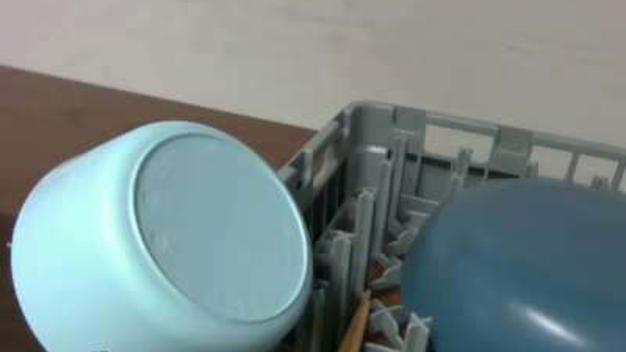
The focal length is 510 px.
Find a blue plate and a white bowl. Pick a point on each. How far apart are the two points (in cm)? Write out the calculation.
Blue plate: at (557, 279), depth ≈ 23.8 cm
White bowl: at (161, 263), depth ≈ 16.8 cm
Difference in the image plane ≈ 15.7 cm
Depth difference = 23.8 - 16.8 = 7.0 cm
Distance = √(difference in the image plane² + depth difference²) = √(15.7² + 7.0²) = 17.2 cm
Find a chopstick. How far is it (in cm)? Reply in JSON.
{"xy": [356, 329], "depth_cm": 31.7}
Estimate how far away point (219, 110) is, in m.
0.68
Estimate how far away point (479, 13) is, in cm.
54.2
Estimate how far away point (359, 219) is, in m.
0.34
